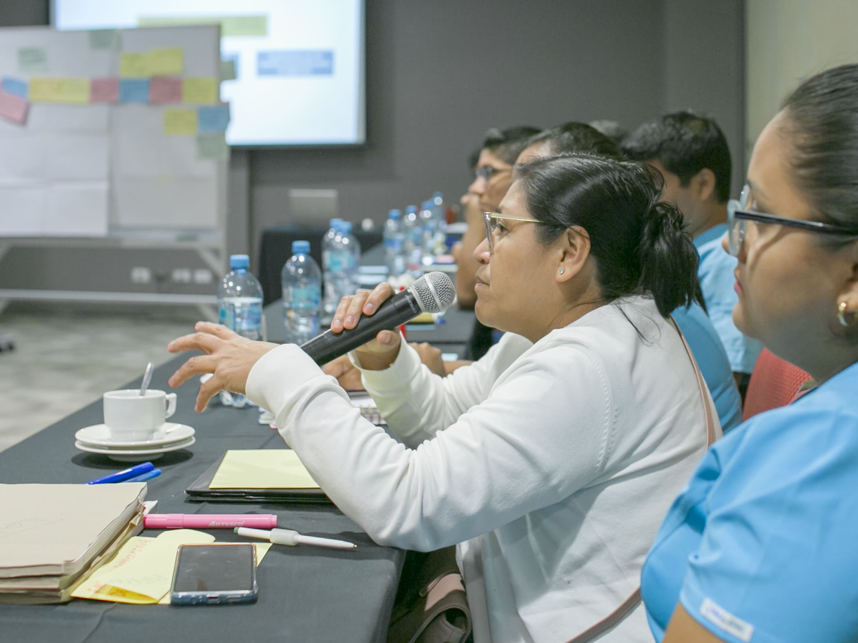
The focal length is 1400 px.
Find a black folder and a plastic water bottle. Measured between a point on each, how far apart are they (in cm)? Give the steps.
Black folder: pixel (250, 493), depth ≈ 157.3 cm
Plastic water bottle: pixel (239, 310), depth ≈ 232.6 cm
Gap across the image ≈ 26.9 cm
Depth gap = 232.6 − 157.3 = 75.3 cm
Distance = √(gap across the image² + depth gap²) = √(26.9² + 75.3²) = 80.0 cm
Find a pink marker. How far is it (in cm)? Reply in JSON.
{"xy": [207, 521], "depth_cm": 148.1}
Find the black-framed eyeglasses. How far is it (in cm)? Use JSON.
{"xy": [748, 215], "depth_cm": 118.1}
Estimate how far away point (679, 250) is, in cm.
159.0
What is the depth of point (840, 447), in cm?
107.6
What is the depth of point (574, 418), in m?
1.416
